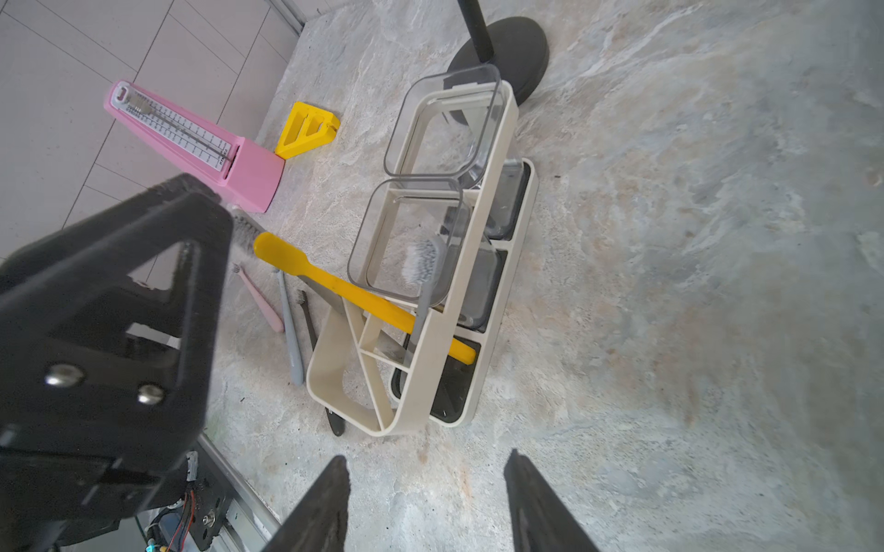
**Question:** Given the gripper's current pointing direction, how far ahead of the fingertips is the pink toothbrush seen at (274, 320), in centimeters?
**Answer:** 30.3 cm

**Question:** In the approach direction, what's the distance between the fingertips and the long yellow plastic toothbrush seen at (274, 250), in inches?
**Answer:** 3.0 in

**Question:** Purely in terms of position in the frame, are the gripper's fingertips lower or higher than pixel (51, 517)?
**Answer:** Higher

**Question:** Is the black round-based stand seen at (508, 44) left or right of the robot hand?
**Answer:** Right

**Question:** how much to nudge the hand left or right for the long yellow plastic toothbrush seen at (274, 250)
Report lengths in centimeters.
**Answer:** 7.4 cm left

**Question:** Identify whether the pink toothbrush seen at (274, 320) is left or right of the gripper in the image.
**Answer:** Left

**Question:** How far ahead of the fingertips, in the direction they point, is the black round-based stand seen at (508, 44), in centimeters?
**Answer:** 34.6 cm

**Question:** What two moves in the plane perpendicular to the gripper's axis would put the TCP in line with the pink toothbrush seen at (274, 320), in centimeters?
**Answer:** 21.5 cm left, then 13.6 cm down

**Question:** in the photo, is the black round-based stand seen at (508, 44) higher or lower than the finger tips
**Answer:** Higher

